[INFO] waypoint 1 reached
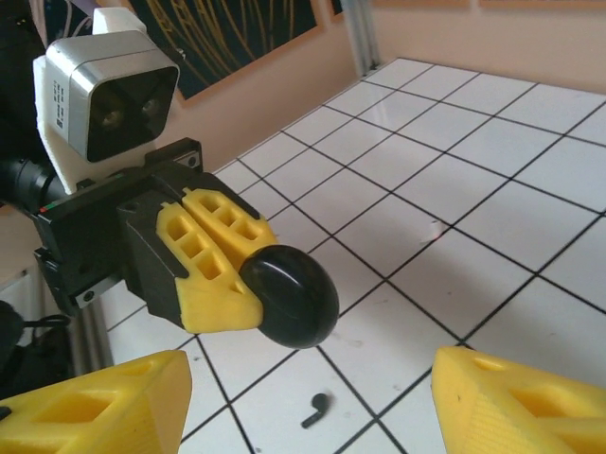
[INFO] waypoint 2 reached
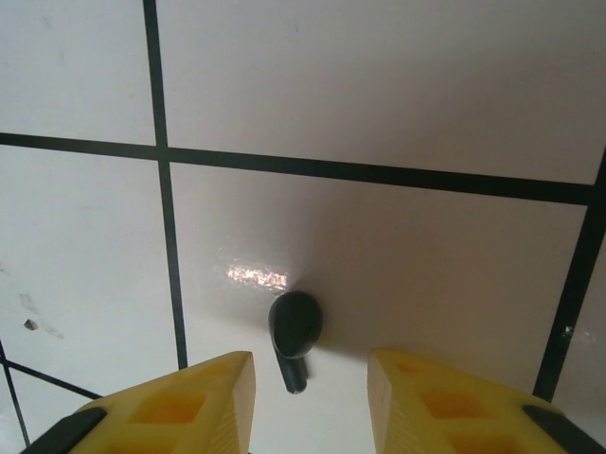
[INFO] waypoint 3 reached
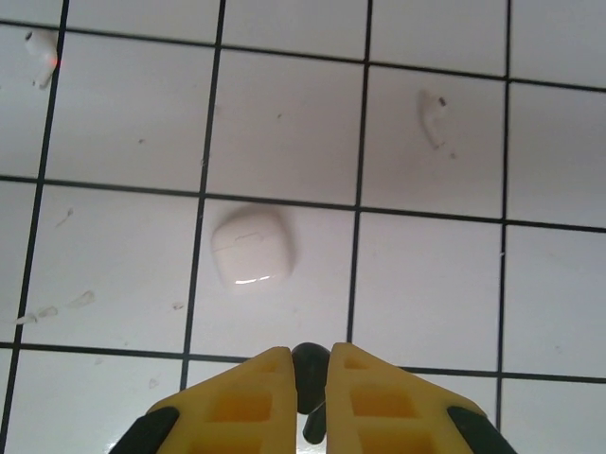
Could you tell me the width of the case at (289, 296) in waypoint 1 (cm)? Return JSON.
{"estimate_cm": 3.1}
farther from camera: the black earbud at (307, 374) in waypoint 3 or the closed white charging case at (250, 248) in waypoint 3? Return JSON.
{"estimate": "closed white charging case"}
